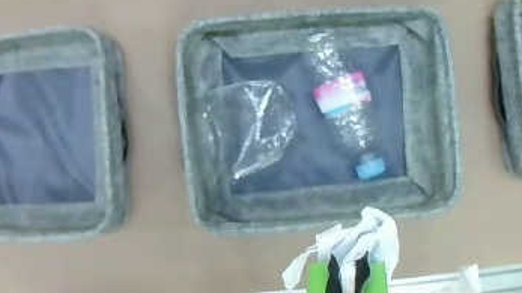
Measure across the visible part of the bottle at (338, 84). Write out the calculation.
Real span ≈ 16.7 cm
Edges: (321, 33), (369, 177)
Span in pixels = √((369 − 321)² + (177 − 33)²) = 152 px
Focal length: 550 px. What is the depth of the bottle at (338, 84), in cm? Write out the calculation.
Distance from the camera = focal length × real span / span in pixels = 550 × 16.7 / 152 = 60.4 cm
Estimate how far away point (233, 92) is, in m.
0.579
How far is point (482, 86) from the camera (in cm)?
64.3
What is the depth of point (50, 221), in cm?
59.6
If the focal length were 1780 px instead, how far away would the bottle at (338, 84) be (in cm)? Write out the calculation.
Distance from the camera = focal length × real span / span in pixels = 1780 × 16.7 / 152 = 195.6 cm
